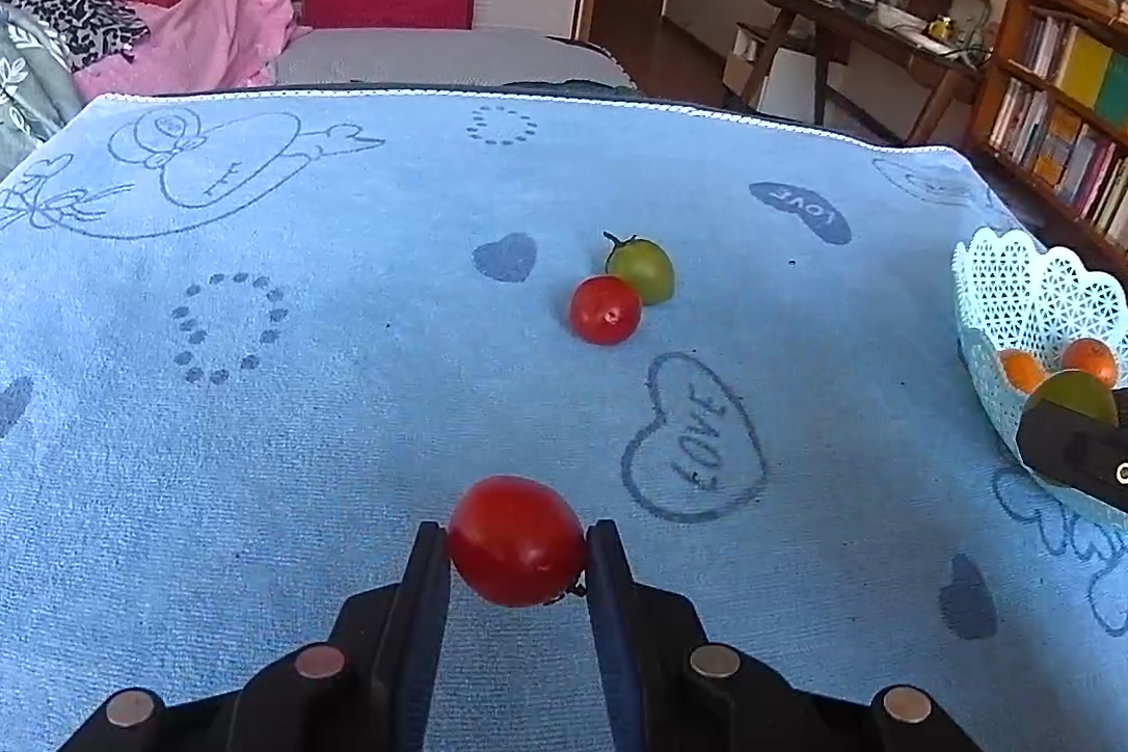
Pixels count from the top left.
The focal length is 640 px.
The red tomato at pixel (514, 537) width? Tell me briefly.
To grasp the red tomato at pixel (514, 537), the gripper must open about 2.4 centimeters.
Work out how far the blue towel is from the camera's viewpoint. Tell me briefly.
Along the camera's viewing axis, the blue towel is 20.6 centimeters out.
